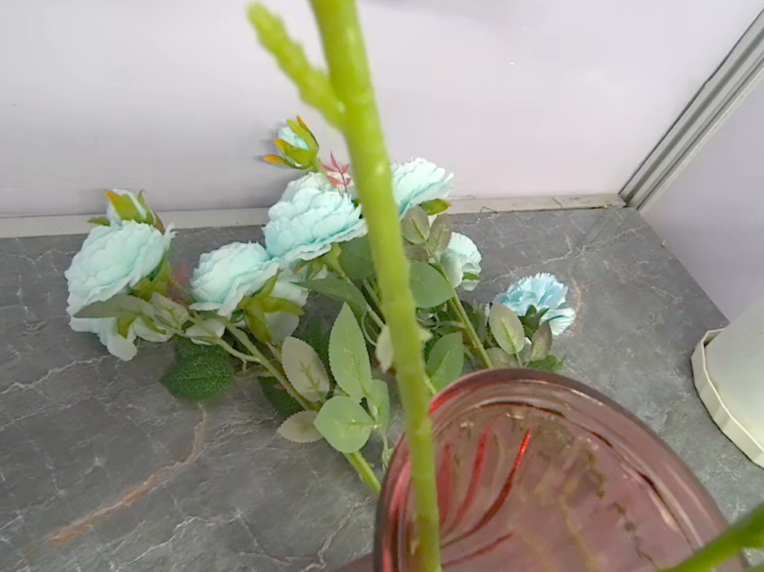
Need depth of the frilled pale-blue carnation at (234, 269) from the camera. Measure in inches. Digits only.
13.1
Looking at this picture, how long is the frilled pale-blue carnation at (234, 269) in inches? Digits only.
2.2
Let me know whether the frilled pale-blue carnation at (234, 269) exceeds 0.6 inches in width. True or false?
True
